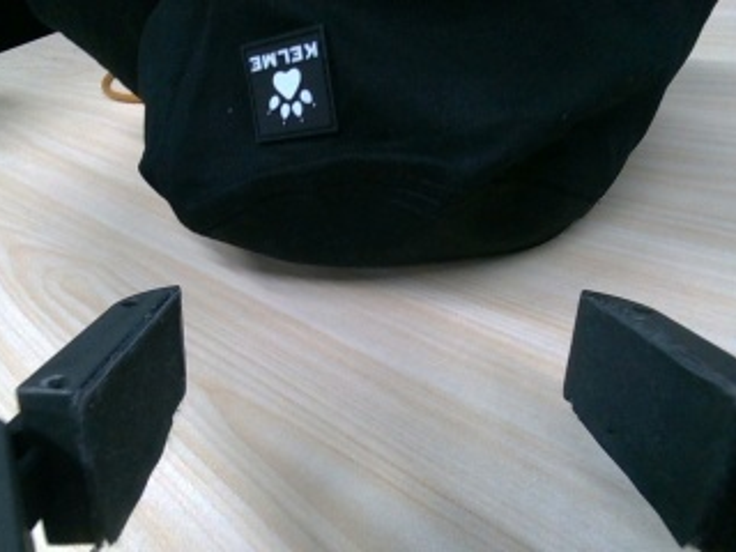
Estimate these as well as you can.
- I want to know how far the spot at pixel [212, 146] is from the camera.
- approximately 16.4 centimeters
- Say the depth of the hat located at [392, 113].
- approximately 15.3 centimeters
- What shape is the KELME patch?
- The patch is roughly rectangular.
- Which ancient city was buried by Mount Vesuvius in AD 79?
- Pompeii
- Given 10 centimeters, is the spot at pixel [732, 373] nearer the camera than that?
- yep
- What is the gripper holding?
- Nothing; its jaws are open
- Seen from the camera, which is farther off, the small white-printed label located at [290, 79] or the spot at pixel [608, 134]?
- the spot at pixel [608, 134]
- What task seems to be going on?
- The gripper seems to be approaching a dark fabric item on a table, perhaps to pick it up.
